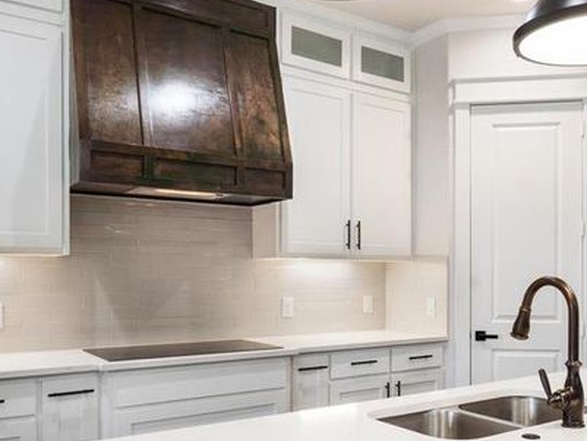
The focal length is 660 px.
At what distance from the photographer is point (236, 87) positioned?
3.31m

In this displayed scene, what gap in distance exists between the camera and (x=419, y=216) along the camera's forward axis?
4.04 m

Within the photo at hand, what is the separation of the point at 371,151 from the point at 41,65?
1.81m

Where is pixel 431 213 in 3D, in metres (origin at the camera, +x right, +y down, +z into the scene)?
(0.84, -0.04, 3.95)

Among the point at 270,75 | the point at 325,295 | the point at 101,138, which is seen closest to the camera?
the point at 101,138

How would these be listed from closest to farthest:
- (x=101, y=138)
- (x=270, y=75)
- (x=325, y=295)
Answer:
(x=101, y=138) < (x=270, y=75) < (x=325, y=295)

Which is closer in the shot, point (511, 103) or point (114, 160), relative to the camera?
point (114, 160)

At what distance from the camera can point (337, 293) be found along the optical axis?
416cm

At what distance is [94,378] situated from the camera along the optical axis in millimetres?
2751

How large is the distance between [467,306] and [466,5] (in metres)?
1.70

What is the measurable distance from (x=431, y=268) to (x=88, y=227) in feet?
6.54

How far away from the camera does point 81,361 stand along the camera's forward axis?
110 inches

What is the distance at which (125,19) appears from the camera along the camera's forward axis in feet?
10.3

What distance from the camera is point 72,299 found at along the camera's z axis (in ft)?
10.7

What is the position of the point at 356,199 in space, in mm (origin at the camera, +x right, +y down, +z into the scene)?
(373, -112, 3830)

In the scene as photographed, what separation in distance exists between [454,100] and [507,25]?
51 cm

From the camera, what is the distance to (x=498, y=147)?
3.78m

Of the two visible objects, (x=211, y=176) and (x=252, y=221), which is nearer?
(x=211, y=176)

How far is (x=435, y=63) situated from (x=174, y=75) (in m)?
1.67

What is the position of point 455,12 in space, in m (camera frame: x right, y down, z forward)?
(0.94, -1.18, 3.83)

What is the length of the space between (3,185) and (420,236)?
2.31m

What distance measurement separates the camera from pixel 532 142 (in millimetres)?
3724

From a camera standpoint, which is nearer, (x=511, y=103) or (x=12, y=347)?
(x=12, y=347)
